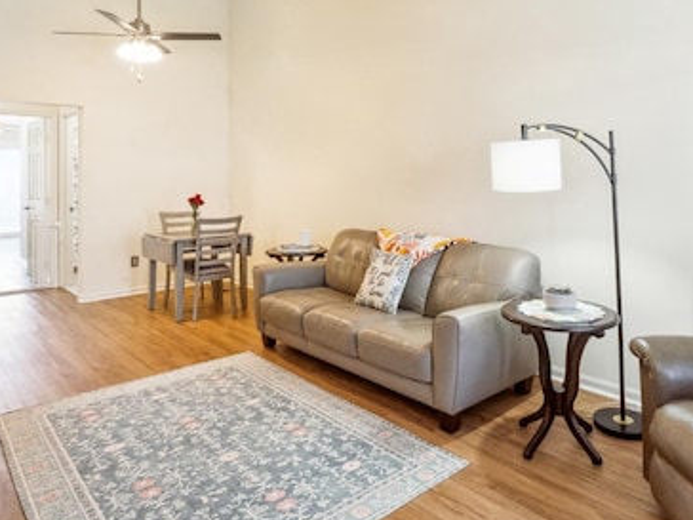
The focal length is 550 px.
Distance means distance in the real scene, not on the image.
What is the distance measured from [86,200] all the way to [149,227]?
2.23ft

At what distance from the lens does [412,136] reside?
4.21 m

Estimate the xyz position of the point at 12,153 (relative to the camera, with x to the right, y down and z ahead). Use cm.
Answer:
(-632, -210, 1105)

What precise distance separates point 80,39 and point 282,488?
191 inches

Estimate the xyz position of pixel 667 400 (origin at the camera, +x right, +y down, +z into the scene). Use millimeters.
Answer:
(1279, 557, 2115)

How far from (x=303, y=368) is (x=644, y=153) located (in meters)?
2.56

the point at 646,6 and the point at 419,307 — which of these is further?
the point at 419,307

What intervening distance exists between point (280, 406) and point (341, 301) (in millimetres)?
882

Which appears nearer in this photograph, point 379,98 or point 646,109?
point 646,109

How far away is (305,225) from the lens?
541 cm

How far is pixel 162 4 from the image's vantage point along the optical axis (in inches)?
225

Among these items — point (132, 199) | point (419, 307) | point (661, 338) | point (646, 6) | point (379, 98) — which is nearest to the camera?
point (661, 338)

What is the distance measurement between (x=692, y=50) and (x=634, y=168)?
70 centimetres

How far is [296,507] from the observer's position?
2.34 meters

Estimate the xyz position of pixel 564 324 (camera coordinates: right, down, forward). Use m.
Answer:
(1.00, 0.29, 2.44)

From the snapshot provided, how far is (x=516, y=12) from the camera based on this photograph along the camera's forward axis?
133 inches

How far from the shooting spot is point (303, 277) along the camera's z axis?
430cm

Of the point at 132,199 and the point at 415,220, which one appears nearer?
the point at 415,220

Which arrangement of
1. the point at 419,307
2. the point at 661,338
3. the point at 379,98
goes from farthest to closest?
the point at 379,98, the point at 419,307, the point at 661,338

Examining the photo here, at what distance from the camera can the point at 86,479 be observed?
2621mm

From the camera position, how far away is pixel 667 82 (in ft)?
9.10

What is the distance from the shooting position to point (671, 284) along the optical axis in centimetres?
292

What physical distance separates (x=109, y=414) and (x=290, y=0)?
3985 mm
